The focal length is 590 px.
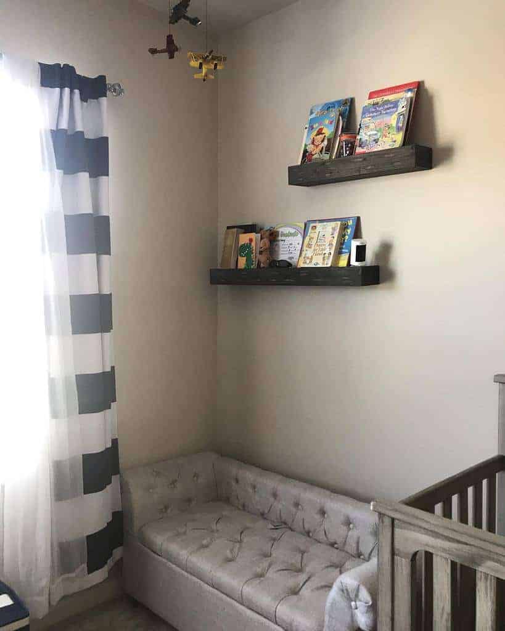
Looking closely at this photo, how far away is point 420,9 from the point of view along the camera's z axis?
90.1 inches

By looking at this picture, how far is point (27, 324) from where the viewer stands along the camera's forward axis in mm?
2318

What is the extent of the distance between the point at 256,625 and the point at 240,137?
2230 millimetres

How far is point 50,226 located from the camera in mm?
2375

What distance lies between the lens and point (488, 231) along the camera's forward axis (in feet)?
7.01

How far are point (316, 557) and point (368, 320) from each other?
0.99 meters

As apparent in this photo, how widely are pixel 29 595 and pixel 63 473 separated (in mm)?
473

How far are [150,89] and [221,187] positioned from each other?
612 mm

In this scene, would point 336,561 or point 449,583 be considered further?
point 336,561

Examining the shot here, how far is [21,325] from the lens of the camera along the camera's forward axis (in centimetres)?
230

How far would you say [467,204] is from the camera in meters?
2.19

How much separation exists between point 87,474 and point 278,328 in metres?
1.11

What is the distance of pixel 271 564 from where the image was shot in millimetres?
2295

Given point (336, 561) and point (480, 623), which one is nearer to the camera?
point (480, 623)

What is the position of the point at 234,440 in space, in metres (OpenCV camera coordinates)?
(-0.10, 0.67, 3.18)

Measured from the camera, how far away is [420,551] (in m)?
1.59

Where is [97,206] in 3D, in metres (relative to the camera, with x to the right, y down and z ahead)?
(-0.67, -0.47, 2.55)

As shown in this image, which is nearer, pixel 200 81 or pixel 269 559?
pixel 269 559

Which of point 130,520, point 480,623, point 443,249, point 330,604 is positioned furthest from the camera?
point 130,520

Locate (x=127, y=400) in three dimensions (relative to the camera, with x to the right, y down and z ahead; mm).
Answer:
(-597, 407, 2840)

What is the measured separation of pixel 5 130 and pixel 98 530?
1665 millimetres

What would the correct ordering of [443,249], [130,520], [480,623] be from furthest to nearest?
[130,520] → [443,249] → [480,623]

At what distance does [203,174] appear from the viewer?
3109mm
